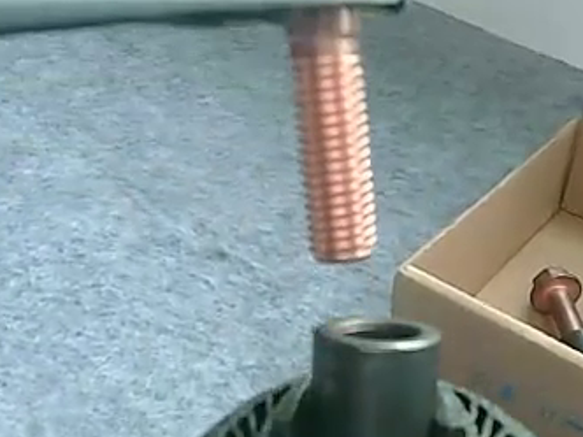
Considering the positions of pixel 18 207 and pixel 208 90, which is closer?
pixel 18 207

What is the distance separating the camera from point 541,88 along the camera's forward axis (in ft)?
1.570

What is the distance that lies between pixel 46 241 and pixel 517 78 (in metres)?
0.298

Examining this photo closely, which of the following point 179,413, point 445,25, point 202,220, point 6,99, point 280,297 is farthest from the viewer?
point 445,25

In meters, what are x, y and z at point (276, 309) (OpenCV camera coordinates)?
(-0.006, 0.036, 0.314)

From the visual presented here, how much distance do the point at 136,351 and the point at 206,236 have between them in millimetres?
73

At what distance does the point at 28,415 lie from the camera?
10.77 inches

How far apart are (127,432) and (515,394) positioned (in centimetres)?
12.6

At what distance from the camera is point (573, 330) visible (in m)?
0.277

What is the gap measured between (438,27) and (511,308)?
0.299 metres

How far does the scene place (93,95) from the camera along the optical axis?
0.461 metres

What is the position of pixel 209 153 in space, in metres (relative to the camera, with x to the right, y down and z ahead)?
(-0.040, -0.032, 0.411)

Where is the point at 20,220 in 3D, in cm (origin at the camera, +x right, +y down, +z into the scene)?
(-11.4, 0.1, 36.4)

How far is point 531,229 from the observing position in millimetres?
341

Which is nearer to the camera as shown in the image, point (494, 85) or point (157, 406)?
point (157, 406)

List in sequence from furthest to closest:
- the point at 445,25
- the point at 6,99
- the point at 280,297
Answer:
the point at 445,25
the point at 6,99
the point at 280,297

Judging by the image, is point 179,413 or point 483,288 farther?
point 483,288

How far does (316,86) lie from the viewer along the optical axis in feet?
0.336

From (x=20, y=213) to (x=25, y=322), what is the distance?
0.073 metres

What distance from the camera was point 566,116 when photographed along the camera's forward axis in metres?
0.450

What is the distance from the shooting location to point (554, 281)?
11.61 inches

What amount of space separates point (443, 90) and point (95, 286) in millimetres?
247

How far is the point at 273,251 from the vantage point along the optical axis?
345 millimetres
